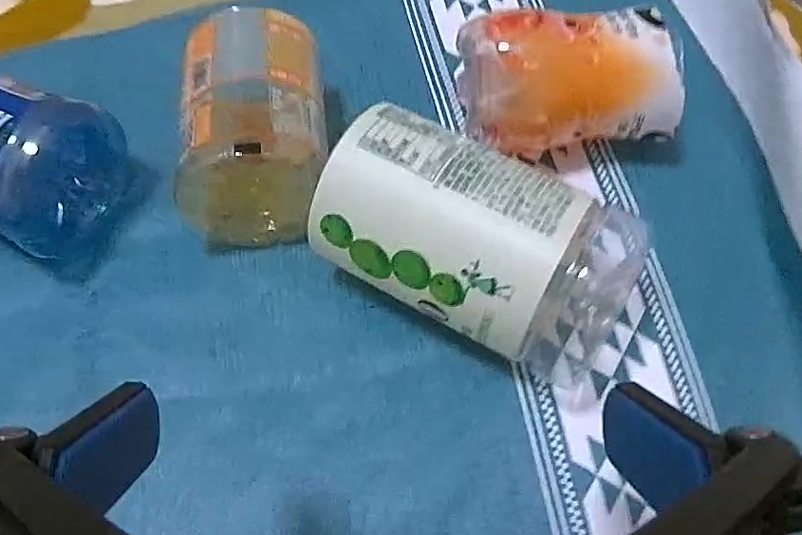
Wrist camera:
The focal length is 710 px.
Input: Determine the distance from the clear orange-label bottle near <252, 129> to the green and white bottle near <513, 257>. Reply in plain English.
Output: Approximately 3.9 in.
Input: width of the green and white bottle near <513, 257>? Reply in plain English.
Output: About 2.3 in.
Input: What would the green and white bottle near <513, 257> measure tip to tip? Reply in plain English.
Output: My estimate is 4.3 in.
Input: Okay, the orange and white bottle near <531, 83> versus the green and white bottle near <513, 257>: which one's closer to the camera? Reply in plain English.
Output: It looks like the green and white bottle is nearer.
